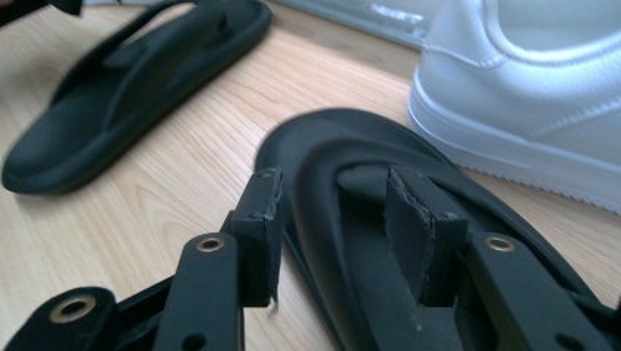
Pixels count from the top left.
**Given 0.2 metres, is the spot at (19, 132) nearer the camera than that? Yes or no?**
No.

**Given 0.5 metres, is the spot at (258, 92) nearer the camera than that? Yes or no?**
Yes.

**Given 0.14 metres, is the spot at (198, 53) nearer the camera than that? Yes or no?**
No.

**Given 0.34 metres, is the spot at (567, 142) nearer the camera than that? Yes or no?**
Yes.

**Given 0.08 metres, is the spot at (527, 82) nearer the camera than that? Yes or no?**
No.

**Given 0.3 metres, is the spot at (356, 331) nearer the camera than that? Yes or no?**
Yes.

